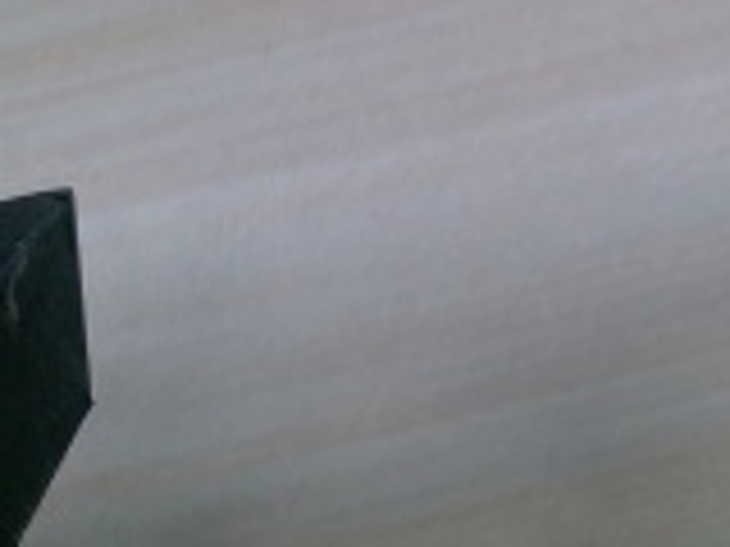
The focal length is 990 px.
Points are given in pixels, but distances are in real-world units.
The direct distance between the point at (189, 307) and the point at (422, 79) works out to 48mm.
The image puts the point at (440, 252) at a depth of 134mm.
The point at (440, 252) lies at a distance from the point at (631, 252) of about 26mm.
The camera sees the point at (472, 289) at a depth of 132mm.
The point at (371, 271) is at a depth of 133mm.
